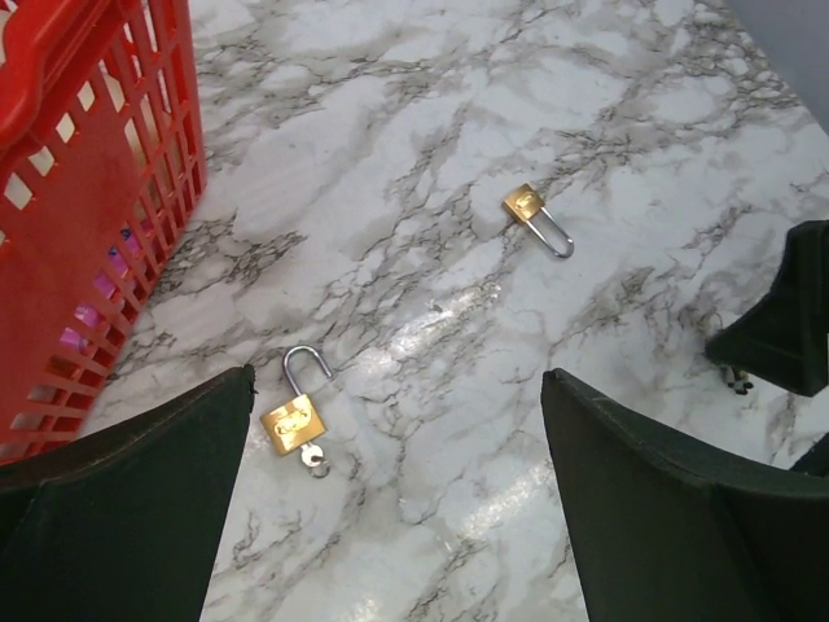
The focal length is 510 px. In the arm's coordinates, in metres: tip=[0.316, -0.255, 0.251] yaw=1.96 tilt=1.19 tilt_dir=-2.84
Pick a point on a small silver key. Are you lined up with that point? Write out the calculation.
Small silver key: pixel (312, 456)
Spot straight below the gripper: (343, 439)
Error right in the image ≈ -0.021 m
Error up in the image ≈ -0.012 m
Image right, in the arm's axes = (cos(yaw), sin(yaw)) = (cos(1.96), sin(1.96)) = (-0.379, 0.925)
Image up, in the arm's axes = (-sin(yaw), cos(yaw)) = (-0.925, -0.379)
Move = error right × image right + error up × image up = -0.021 × (-0.379, 0.925) + (-0.012) × (-0.925, -0.379) = (0.019, -0.015) m
Target = tip + move = (0.316, -0.255) + (0.019, -0.015) = (0.335, -0.270) m
Length of the move = √(0.019² + (-0.015)²) = 0.024 m
Lined up (within 0.02 m)? 0.024 ≥ 0.02, so no
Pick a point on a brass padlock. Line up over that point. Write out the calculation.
Brass padlock: pixel (293, 421)
Spot straight below the gripper: (343, 439)
Error right in the image ≈ -0.035 m
Error up in the image ≈ 0.011 m
Image right, in the arm's axes = (cos(yaw), sin(yaw)) = (cos(1.96), sin(1.96)) = (-0.379, 0.925)
Image up, in the arm's axes = (-sin(yaw), cos(yaw)) = (-0.925, -0.379)
Move = error right × image right + error up × image up = -0.035 × (-0.379, 0.925) + 0.011 × (-0.925, -0.379) = (0.003, -0.037) m
Target = tip + move = (0.316, -0.255) + (0.003, -0.037) = (0.319, -0.292) m
Length of the move = √(0.003² + (-0.037)²) = 0.037 m
Lined up before the move (within 0.02 m)? 0.037 ≥ 0.02, so no
